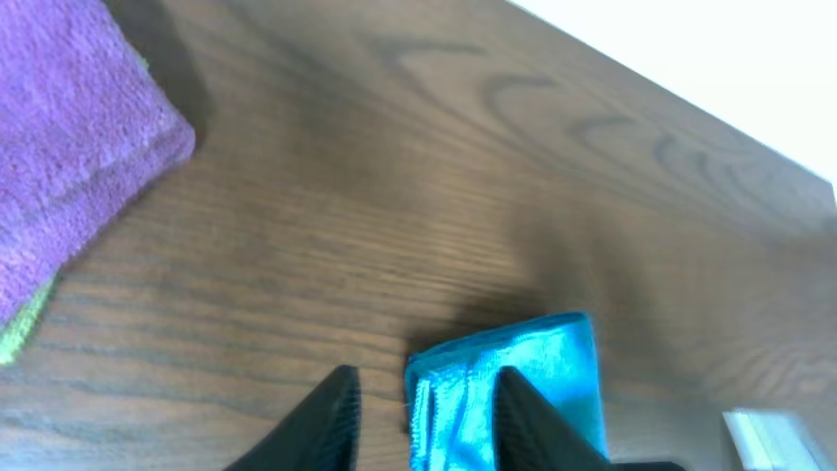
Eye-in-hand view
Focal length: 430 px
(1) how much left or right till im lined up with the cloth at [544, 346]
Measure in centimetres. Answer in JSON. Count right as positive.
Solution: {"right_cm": 7.8}
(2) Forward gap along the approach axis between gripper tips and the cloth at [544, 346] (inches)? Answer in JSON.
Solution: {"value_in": 5.5}
